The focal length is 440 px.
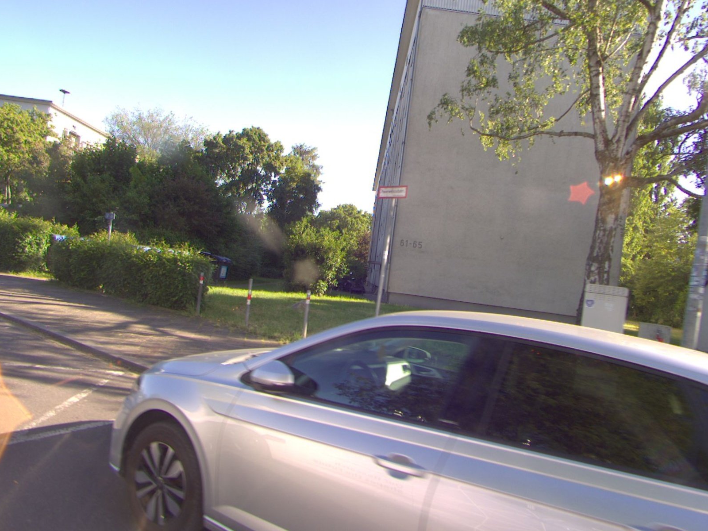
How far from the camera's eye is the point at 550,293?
20382mm

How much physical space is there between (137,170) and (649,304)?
49.7 metres

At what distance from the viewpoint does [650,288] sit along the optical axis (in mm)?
44384

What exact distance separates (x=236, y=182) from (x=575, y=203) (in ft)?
111

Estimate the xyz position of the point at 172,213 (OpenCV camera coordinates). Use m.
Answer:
(-8.71, -2.39, 21.12)

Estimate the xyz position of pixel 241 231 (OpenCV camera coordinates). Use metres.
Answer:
(-7.39, -2.14, 28.76)

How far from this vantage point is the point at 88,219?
813 inches

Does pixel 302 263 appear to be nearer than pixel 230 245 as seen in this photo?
Yes

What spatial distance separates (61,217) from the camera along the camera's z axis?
22793 mm

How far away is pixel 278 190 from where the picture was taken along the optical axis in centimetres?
4502

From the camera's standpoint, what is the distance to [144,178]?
26.2 m

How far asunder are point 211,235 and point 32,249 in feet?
32.7

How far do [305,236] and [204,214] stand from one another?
22.8 feet

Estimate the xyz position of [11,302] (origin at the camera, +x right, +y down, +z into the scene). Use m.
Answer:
(-7.36, 0.77, 9.41)

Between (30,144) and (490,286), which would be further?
(30,144)

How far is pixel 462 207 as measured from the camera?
20.5 metres

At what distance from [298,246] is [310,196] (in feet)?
119

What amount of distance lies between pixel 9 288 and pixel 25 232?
3913 mm

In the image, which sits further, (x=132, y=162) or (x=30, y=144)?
(x=30, y=144)

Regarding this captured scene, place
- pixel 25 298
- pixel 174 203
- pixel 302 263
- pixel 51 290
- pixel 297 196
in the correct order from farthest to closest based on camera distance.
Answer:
pixel 297 196 → pixel 174 203 → pixel 302 263 → pixel 51 290 → pixel 25 298

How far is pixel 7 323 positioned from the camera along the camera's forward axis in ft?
25.0

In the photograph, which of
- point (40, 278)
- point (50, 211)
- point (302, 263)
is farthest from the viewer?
point (50, 211)

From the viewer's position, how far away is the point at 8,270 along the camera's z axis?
49.3 feet
